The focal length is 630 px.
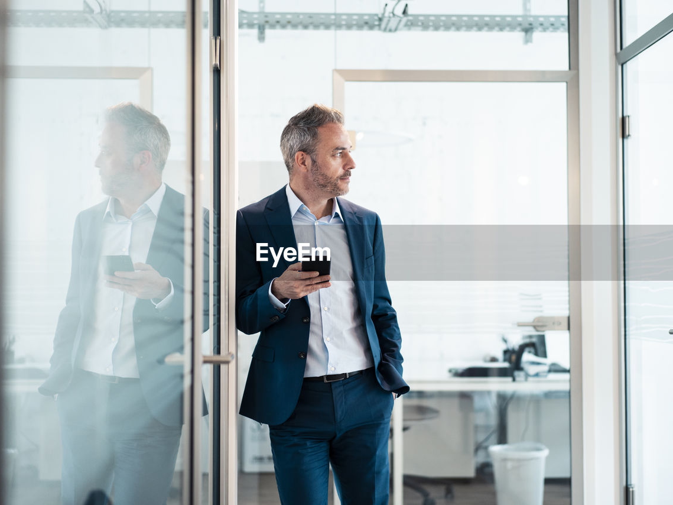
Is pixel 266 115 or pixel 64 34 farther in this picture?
pixel 266 115

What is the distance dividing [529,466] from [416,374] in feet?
2.14

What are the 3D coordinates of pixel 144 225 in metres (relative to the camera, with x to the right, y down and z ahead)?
(-0.35, -0.05, 1.15)

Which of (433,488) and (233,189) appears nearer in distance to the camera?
(233,189)

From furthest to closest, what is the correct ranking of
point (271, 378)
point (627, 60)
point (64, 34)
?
1. point (627, 60)
2. point (271, 378)
3. point (64, 34)

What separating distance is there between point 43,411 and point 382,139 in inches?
84.0

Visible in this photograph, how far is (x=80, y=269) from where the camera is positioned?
2.89 ft

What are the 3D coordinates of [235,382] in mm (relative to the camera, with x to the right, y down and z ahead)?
(-351, 453, 2189)

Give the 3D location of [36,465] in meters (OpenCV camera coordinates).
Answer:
(-0.37, 0.26, 0.79)

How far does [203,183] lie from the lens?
1.66 meters

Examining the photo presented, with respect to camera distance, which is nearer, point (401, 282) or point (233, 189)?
point (233, 189)

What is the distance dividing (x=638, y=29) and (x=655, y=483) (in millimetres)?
1864

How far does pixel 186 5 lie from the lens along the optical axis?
1.50m

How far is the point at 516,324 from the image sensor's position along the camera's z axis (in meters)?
2.77

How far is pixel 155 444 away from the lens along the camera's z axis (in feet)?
4.20

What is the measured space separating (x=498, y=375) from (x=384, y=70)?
4.71ft

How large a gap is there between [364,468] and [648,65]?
1940 millimetres

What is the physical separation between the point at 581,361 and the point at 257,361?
4.98ft

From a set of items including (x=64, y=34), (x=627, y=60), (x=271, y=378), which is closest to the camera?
(x=64, y=34)

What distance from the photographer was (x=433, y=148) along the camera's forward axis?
275cm

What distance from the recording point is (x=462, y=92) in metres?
2.76

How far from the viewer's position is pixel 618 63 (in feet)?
8.86

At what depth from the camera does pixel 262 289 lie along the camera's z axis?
1979 mm
